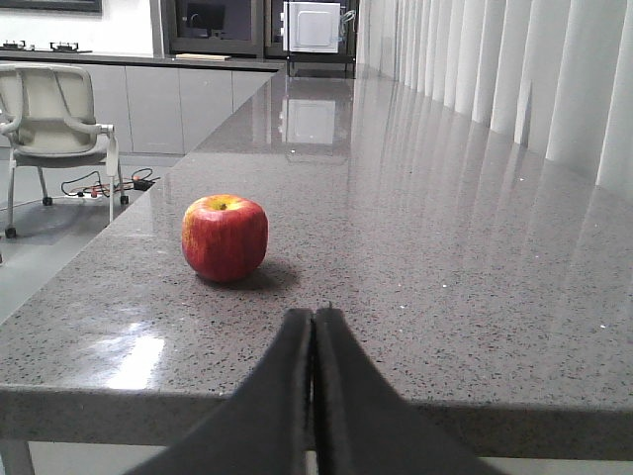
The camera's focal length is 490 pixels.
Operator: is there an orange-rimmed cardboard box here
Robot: No
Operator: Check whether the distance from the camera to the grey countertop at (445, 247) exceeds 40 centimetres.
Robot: Yes
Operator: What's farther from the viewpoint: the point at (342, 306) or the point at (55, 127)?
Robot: The point at (55, 127)
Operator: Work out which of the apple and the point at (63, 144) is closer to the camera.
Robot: The apple
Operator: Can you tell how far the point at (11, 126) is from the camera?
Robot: 242 centimetres
